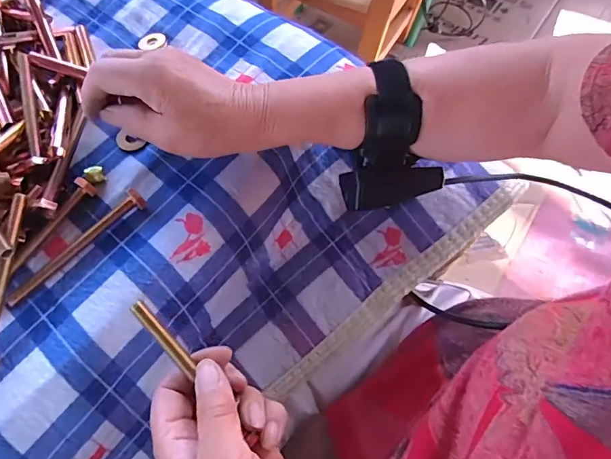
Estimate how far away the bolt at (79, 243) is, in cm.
29.8
